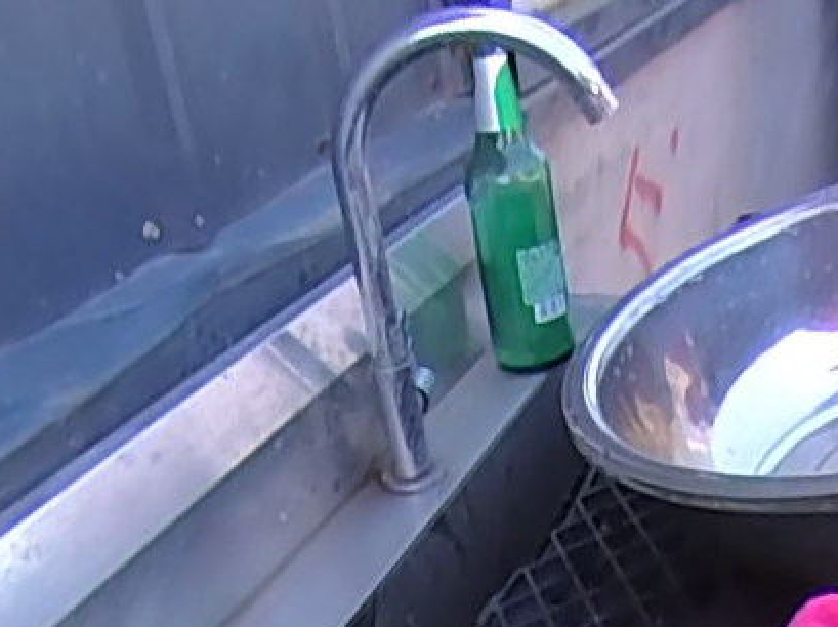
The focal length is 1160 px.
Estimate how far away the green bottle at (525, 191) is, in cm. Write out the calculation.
Edge pixels: (485, 50), (539, 370)
Physical size ≈ 26.5 cm
Apparent size = √((539 − 485)² + (370 − 50)²) = 325 px
Distance from the camera = focal length × physical size / apparent size = 1160 × 26.5 / 325 = 94.6 cm
